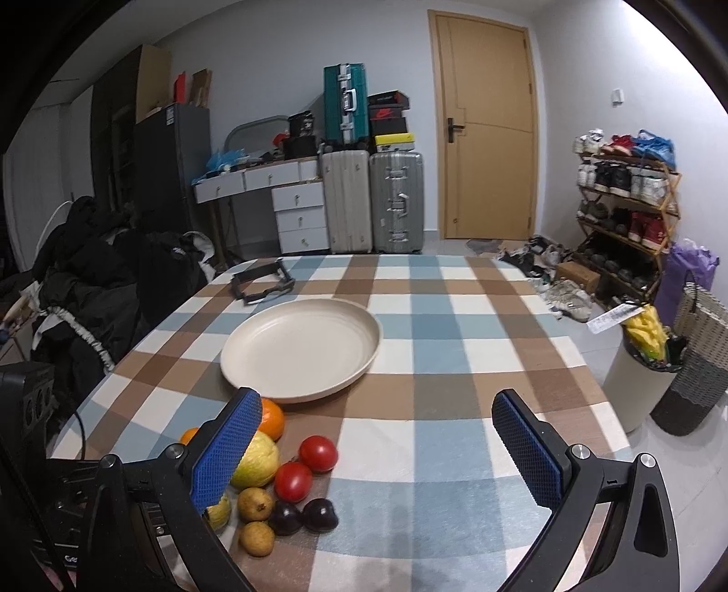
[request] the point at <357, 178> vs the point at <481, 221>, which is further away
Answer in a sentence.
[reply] Of the point at <357, 178> and the point at <481, 221>, the more distant from the viewpoint is the point at <481, 221>.
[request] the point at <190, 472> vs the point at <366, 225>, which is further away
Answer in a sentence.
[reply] Of the point at <190, 472> and the point at <366, 225>, the more distant from the viewpoint is the point at <366, 225>.
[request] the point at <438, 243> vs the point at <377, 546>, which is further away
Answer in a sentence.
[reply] Of the point at <438, 243> and the point at <377, 546>, the more distant from the viewpoint is the point at <438, 243>.
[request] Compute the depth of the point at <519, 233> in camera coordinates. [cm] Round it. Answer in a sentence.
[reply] By my estimate, the point at <519, 233> is 265 cm from the camera.
